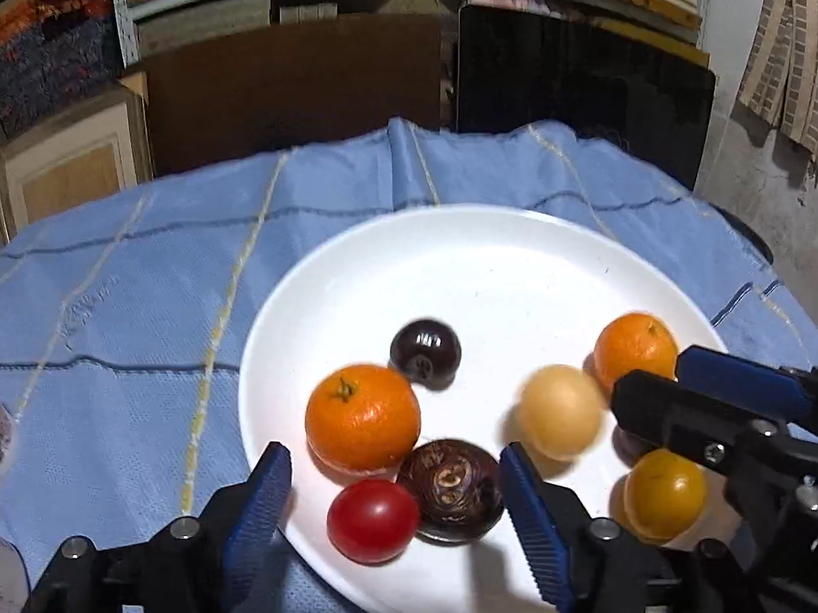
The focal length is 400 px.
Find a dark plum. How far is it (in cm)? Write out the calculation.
Pixel: (424, 353)
Edges: (394, 337), (458, 366)
Span in pixels = sqrt((458 - 394)^2 + (366 - 337)^2) = 70 px
Physical span: about 3.3 cm
Depth = focal length * physical span / span in pixels = 400 * 3.3 / 70 = 18.9 cm
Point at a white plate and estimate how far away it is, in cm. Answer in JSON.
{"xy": [466, 247], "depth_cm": 25.5}
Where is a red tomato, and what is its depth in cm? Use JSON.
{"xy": [372, 521], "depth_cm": 12.2}
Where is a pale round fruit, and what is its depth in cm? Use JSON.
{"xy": [560, 411], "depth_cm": 14.2}
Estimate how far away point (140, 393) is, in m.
0.199
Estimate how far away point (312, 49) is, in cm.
83.7
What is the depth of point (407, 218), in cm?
24.9
